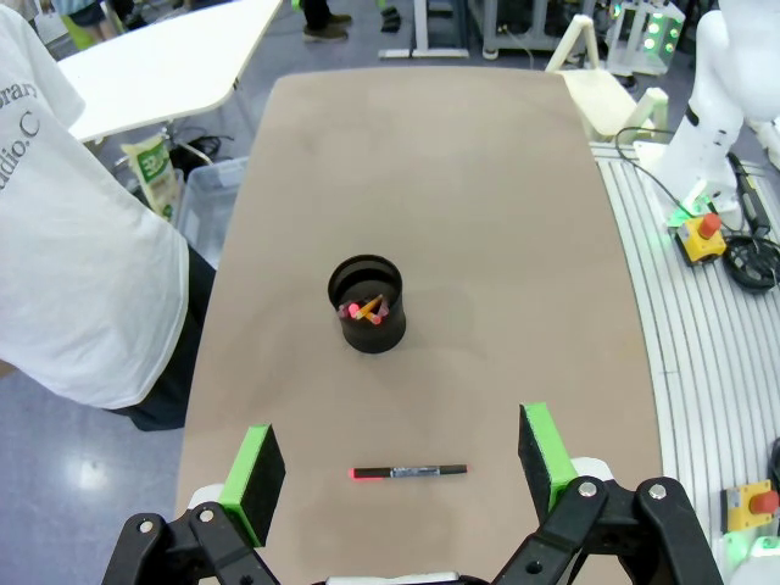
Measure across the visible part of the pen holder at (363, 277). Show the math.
Actual span ≈ 11.9 cm
Edges: (362, 255), (371, 352)
Span in pixels = sqrt((371 - 362)^2 + (352 - 255)^2) = 97 px
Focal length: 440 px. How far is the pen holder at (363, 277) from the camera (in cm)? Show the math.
Depth = focal length * actual span / span in pixels = 440 * 11.9 / 97 = 54.0 cm
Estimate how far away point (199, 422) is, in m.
0.521
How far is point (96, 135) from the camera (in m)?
0.851
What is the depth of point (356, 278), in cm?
51.4
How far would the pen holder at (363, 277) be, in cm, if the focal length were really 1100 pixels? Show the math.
Depth = focal length * actual span / span in pixels = 1100 * 11.9 / 97 = 134.9 cm
